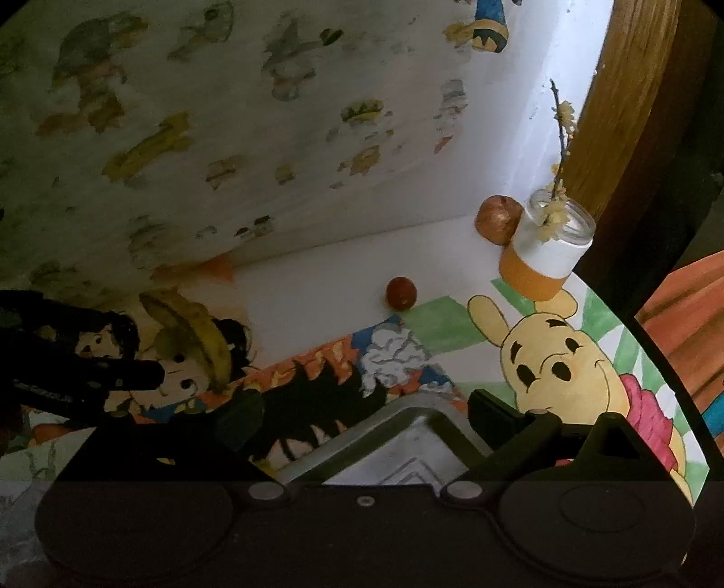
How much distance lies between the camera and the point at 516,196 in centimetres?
43.5

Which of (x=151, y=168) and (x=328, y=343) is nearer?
(x=151, y=168)

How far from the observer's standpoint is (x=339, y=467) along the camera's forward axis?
22.4 cm

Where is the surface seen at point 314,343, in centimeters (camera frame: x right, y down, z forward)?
(-4.5, 2.8, 29.4)

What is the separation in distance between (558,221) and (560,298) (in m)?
0.161

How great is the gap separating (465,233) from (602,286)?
0.362 metres

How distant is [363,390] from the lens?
0.271 meters

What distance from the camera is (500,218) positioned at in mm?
384

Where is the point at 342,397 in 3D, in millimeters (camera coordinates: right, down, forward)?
(-19, 68, 265)

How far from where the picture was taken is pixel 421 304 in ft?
1.108

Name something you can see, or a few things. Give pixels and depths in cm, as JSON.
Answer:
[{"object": "small red round fruit", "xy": [401, 293], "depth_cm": 31.5}, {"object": "grey metal tray", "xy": [407, 448], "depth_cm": 24.0}]

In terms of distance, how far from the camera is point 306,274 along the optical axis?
0.346 meters

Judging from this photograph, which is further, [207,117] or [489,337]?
[489,337]

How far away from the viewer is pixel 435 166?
0.360m

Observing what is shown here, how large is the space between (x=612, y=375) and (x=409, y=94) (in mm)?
351

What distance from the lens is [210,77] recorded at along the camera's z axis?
0.170 metres

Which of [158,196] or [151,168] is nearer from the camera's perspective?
[151,168]

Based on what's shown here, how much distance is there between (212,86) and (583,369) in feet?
1.368
